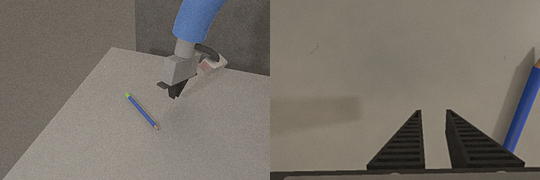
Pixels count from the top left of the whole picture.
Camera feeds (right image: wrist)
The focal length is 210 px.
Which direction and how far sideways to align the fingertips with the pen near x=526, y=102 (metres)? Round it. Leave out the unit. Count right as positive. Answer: 0.07
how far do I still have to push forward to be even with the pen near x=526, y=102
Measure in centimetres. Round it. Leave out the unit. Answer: 4
